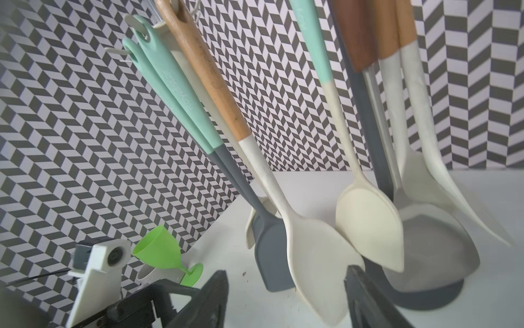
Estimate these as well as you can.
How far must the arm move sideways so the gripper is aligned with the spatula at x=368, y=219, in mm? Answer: Close to 102 mm right.
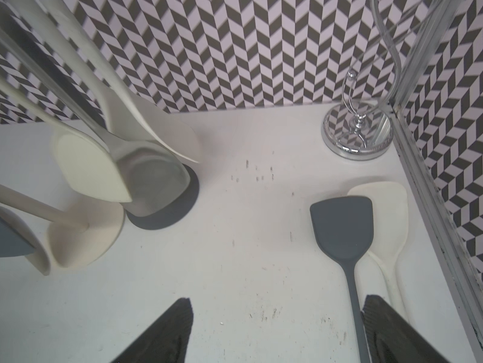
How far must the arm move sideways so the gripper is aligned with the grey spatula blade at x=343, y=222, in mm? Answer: Close to 115 mm right.
